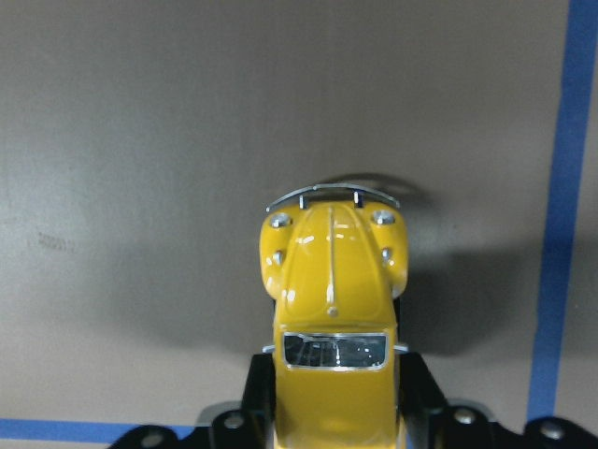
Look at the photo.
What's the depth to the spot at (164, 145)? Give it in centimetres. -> 15.8
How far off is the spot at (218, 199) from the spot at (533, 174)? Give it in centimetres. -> 11.2
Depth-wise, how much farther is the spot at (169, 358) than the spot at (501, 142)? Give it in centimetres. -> 2.6
